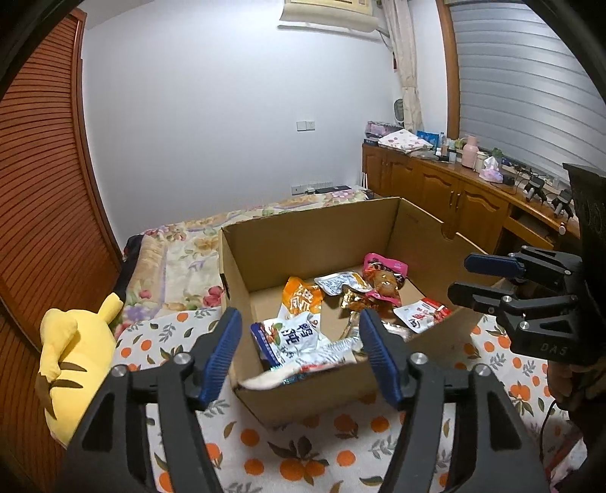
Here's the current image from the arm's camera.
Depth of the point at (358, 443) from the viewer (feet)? 0.6 ft, roughly.
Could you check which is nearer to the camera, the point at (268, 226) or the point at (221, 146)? Looks like the point at (268, 226).
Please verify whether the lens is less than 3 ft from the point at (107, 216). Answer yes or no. No
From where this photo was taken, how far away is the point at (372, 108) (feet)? About 6.3 ft.
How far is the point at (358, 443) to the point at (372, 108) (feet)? That's roughly 8.0 ft.
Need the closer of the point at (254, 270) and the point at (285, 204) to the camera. The closer one is the point at (254, 270).
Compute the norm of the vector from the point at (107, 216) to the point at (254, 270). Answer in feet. Around 7.0 ft, point to point.
